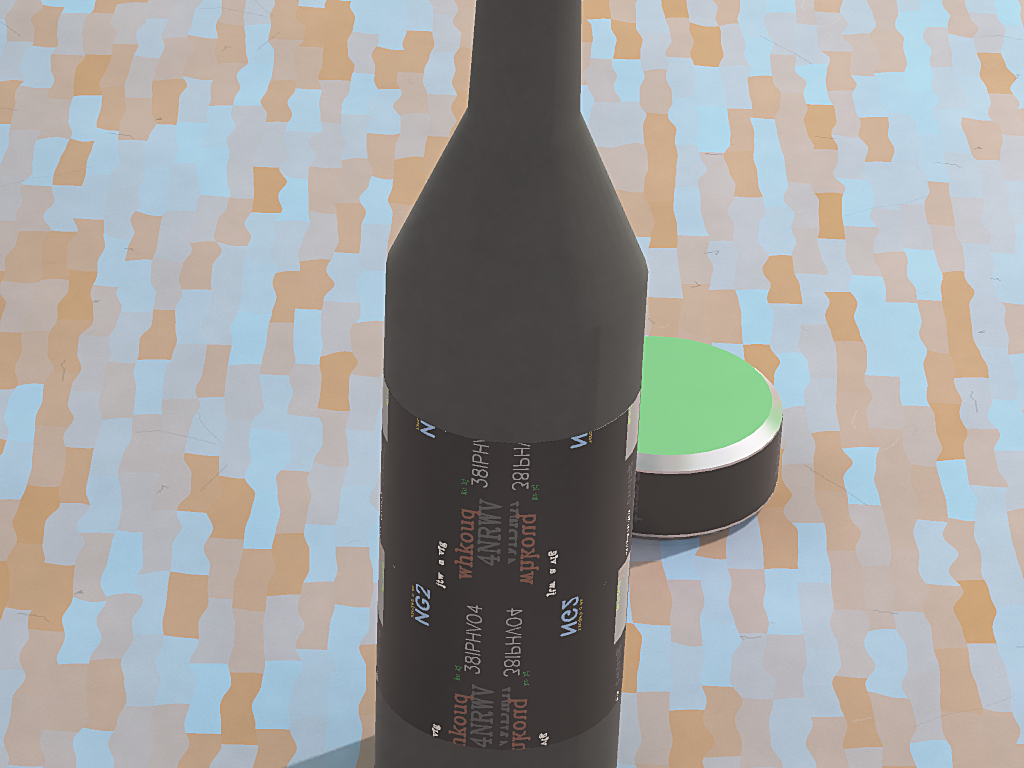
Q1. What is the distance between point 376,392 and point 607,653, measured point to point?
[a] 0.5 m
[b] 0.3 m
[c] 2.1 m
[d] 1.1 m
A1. [b]

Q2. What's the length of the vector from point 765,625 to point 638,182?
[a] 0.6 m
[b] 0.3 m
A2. [b]

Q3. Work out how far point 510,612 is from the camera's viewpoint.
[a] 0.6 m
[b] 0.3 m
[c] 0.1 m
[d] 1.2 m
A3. [d]

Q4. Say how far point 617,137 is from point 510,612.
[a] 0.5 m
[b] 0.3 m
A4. [a]

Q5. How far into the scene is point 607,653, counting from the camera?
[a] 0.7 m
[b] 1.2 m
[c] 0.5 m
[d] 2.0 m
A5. [b]

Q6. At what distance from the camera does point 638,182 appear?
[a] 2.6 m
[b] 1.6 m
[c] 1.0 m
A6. [b]

